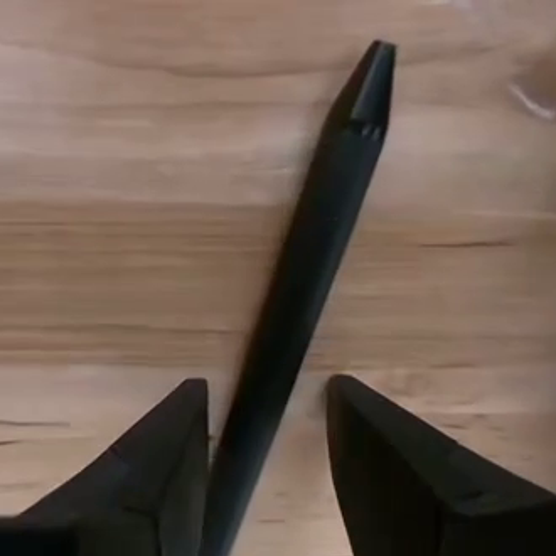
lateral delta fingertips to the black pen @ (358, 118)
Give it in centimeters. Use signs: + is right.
+1.2
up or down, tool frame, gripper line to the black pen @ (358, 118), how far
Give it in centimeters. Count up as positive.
+5.3
